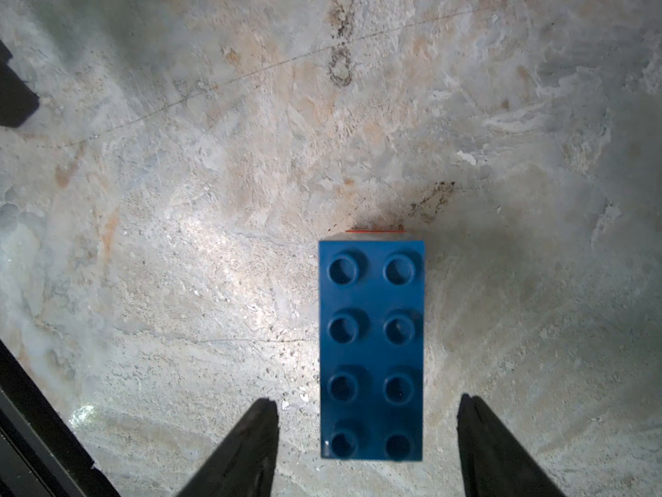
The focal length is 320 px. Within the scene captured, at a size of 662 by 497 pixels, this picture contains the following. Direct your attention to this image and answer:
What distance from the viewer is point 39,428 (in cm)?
21.8

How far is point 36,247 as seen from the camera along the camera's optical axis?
20.3 cm

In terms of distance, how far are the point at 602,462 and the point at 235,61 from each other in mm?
290

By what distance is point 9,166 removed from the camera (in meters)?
0.20

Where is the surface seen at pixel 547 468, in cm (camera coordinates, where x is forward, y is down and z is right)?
(17.4, 11.6, 12.3)

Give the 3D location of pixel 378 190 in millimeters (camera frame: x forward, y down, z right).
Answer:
(170, -30, 27)

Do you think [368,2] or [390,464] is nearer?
[368,2]

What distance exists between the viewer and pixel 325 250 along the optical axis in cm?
10.3

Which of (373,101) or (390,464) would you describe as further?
(390,464)

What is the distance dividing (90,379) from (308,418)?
5.25 inches

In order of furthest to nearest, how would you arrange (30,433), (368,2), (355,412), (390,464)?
1. (30,433)
2. (390,464)
3. (368,2)
4. (355,412)

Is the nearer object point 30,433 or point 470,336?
point 470,336

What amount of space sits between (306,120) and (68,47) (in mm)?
138

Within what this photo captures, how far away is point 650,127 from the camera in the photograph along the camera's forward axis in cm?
14.6

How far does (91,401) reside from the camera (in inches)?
8.29

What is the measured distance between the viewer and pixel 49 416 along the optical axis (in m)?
0.22

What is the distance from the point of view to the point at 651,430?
163 mm

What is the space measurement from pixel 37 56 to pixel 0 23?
0.03 meters

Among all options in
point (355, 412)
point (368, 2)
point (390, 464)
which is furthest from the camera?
point (390, 464)

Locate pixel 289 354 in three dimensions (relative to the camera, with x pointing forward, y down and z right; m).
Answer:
(0.189, 0.056, -0.022)

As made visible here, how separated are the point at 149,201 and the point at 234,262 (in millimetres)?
58

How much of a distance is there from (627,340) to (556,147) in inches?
4.14

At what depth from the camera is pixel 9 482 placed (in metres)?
0.22
